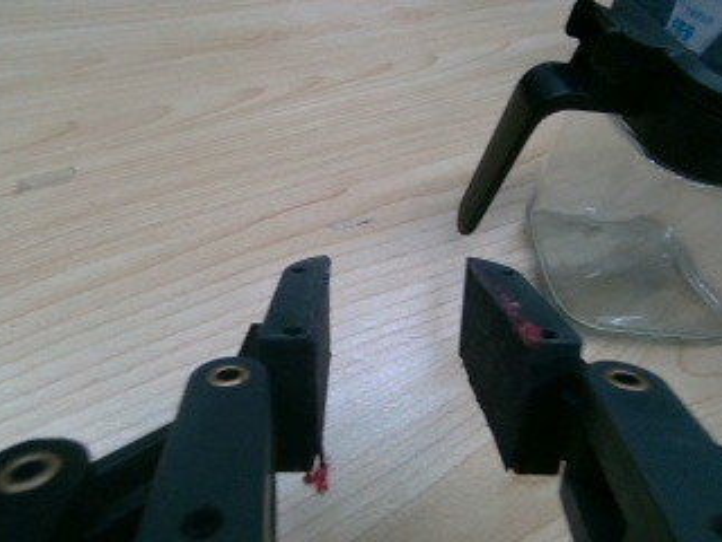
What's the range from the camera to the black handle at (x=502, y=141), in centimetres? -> It's roughly 15.6 cm from the lens.
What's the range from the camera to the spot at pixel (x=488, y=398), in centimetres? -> It's roughly 9.0 cm from the lens.
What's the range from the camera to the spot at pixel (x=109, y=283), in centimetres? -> It's roughly 16.4 cm from the lens.
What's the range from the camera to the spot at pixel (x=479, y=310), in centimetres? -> It's roughly 9.5 cm from the lens.
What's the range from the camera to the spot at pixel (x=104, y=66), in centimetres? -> It's roughly 26.1 cm from the lens.
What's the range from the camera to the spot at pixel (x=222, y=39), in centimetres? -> It's roughly 29.6 cm from the lens.
